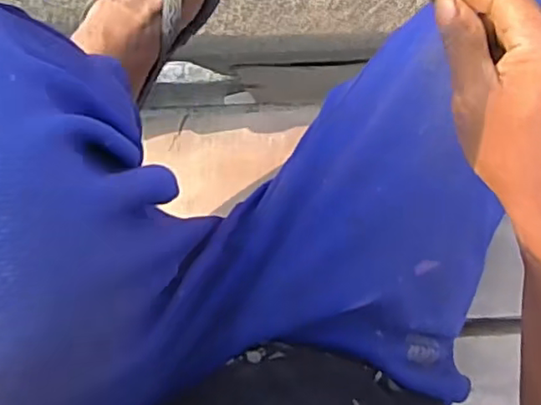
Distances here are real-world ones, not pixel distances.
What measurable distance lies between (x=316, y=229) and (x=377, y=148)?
8.1cm

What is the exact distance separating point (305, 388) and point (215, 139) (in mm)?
305

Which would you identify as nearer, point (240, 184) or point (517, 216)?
point (517, 216)

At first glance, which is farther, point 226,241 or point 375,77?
point 375,77

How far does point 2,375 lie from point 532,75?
0.248 metres

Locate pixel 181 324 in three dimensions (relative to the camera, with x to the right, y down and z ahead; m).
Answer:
(-0.050, 0.071, 0.387)

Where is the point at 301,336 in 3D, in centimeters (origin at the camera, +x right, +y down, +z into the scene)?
(2.4, 9.3, 44.3)

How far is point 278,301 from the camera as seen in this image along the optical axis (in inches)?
17.24

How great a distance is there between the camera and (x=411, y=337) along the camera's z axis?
498mm

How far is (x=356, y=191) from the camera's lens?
0.454m

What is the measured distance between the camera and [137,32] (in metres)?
0.541

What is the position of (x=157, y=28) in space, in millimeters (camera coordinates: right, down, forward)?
(-100, -157, 550)

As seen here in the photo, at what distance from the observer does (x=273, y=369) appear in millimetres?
397

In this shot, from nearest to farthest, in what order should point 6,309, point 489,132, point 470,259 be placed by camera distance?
point 6,309
point 489,132
point 470,259

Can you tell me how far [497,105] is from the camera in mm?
291

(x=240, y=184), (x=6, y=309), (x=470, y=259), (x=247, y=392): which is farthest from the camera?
(x=240, y=184)

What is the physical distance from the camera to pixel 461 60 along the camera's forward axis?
307 millimetres

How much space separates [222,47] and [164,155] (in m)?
1.492

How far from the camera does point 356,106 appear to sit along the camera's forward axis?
0.513m

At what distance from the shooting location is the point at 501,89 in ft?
0.954

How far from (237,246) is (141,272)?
0.180 metres

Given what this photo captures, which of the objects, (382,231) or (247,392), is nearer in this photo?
(247,392)
